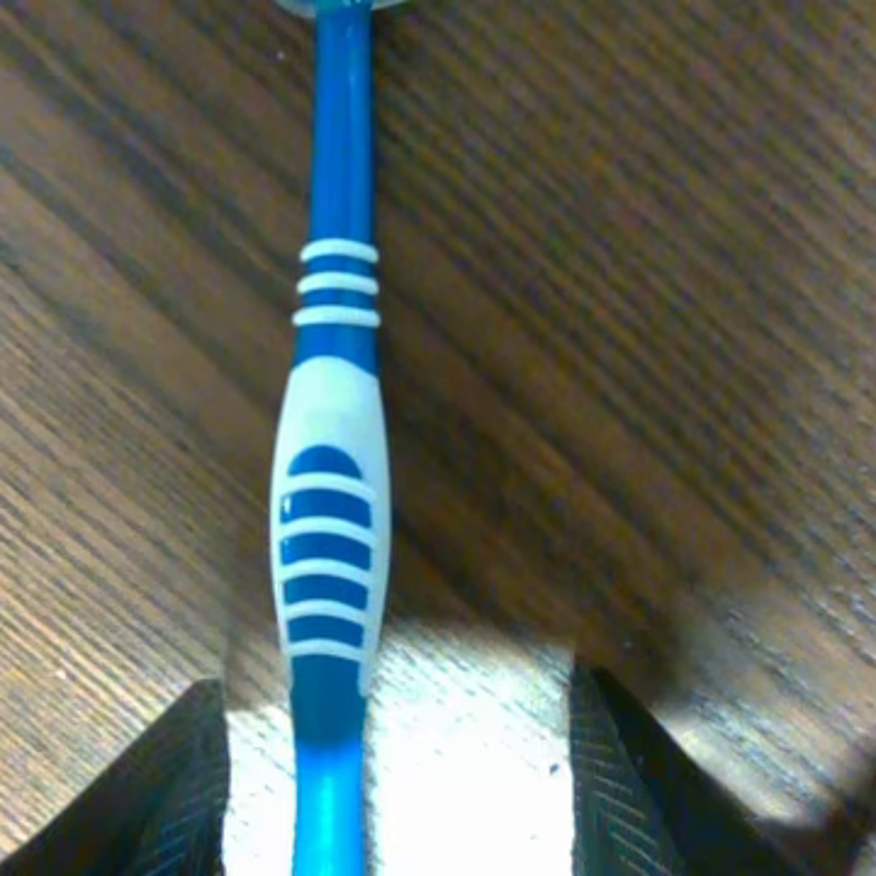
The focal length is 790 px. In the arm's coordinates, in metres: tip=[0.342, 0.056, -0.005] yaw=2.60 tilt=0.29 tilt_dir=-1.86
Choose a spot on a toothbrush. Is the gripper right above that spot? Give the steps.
Toothbrush: at (324, 526)
Where the gripper would land: (365, 725)
Offset right in the image ≈ -0.003 m
Offset up in the image ≈ 0.027 m
Image right, in the arm's axes = (cos(yaw), sin(yaw)) = (cos(2.60), sin(2.60)) = (-0.857, 0.516)
Image up, in the arm's axes = (-sin(yaw), cos(yaw)) = (-0.516, -0.857)
Move = offset right · image right + offset up · image up = -0.003 · (-0.857, 0.516) + 0.027 · (-0.516, -0.857) = (-0.011, -0.025) m
New position = tip + move = (0.342, 0.056) + (-0.011, -0.025) = (0.331, 0.031) m
Length of the move = √((-0.011)² + (-0.025)²) = 0.027 m
Lined up (within 0.02 m)? 0.027 ≥ 0.02, so no
